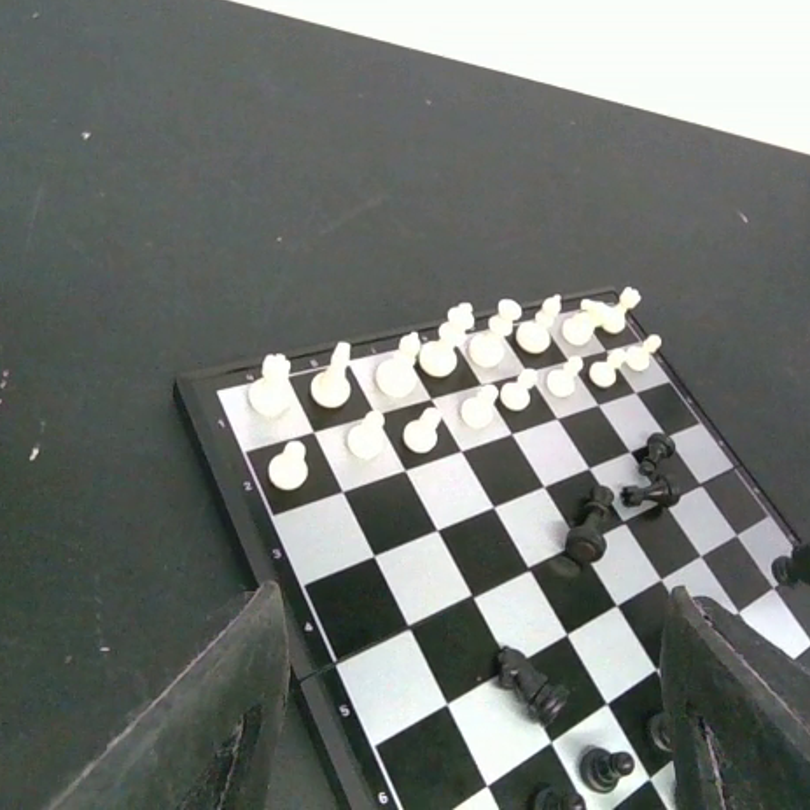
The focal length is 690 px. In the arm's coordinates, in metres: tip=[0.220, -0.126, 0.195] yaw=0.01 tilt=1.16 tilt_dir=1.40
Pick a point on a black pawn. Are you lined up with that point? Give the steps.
Black pawn: at (600, 767)
Spot straight below the gripper: (272, 808)
Error right in the picture ≈ 0.116 m
Error up in the picture ≈ 0.018 m
Picture right, in the arm's axes = (cos(yaw), sin(yaw)) = (cos(0.01), sin(0.01)) = (1.000, 0.010)
Picture up, in the arm's axes = (-sin(yaw), cos(yaw)) = (-0.010, 1.000)
Move = error right × picture right + error up × picture up = 0.116 × (1.000, 0.010) + 0.018 × (-0.010, 1.000) = (0.116, 0.019) m
Goal = tip + move = (0.220, -0.126) + (0.116, 0.019) = (0.336, -0.107) m
Distance to move = √(0.116² + 0.019²) = 0.118 m
Lined up (within 0.02 m)? 0.118 ≥ 0.02, so no
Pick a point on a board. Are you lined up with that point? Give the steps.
Board: at (413, 564)
Spot straight below the gripper: (272, 808)
Error right in the picture ≈ 0.040 m
Error up in the picture ≈ 0.091 m
Picture right, in the arm's axes = (cos(yaw), sin(yaw)) = (cos(0.01), sin(0.01)) = (1.000, 0.010)
Picture up, in the arm's axes = (-sin(yaw), cos(yaw)) = (-0.010, 1.000)
Move = error right × picture right + error up × picture up = 0.040 × (1.000, 0.010) + 0.091 × (-0.010, 1.000) = (0.039, 0.091) m
Goal = tip + move = (0.220, -0.126) + (0.039, 0.091) = (0.259, -0.035) m
Distance to move = √(0.039² + 0.091²) = 0.099 m
Lined up (within 0.02 m)? 0.099 ≥ 0.02, so no
